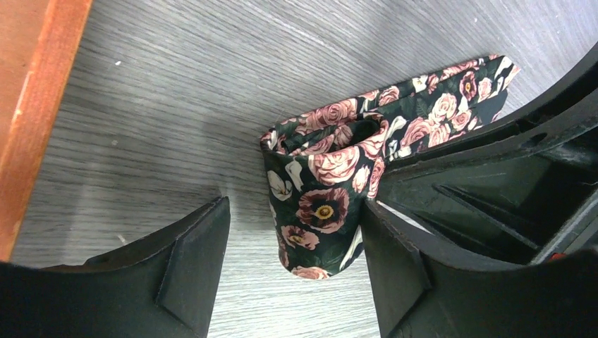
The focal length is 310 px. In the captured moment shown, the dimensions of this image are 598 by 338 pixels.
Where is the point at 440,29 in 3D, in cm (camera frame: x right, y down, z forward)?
(10.1, -10.1, 21.6)

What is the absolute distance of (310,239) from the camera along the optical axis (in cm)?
13.6

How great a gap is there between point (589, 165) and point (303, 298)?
0.168m

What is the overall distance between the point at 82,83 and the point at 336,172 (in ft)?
0.322

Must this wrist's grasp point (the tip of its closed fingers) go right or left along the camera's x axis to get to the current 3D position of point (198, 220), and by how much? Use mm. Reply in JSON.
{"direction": "left", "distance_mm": 35}

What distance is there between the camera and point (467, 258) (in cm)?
7.7

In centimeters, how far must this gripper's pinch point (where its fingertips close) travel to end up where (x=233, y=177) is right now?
3.3

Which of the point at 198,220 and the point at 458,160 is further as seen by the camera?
the point at 458,160

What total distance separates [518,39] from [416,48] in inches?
6.26

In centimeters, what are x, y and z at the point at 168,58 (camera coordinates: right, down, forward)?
(-5.2, -4.5, 12.1)

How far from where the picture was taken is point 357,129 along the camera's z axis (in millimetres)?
166

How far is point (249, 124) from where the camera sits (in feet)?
0.491

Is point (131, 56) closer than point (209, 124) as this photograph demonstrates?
Yes

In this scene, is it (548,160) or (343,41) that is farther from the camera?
(343,41)

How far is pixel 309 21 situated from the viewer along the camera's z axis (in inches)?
6.04

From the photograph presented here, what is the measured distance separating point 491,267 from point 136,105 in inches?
5.02

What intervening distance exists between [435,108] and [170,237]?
200 millimetres

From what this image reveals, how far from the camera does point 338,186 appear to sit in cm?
12.3

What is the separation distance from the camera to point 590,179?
112 mm

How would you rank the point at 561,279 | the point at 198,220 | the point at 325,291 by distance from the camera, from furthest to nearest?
the point at 325,291 → the point at 198,220 → the point at 561,279

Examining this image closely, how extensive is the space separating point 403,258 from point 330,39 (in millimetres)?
123

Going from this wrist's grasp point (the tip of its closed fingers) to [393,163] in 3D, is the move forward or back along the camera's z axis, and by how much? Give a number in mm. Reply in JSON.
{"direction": "forward", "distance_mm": 31}

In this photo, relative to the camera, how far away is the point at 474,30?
0.241m

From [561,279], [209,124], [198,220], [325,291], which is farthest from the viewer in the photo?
[325,291]

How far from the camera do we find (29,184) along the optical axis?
0.069m

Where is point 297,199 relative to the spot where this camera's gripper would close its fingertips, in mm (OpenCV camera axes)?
(2, -6, -22)

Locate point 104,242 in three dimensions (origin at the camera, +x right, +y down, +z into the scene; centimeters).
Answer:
(-8.1, 3.0, 12.6)
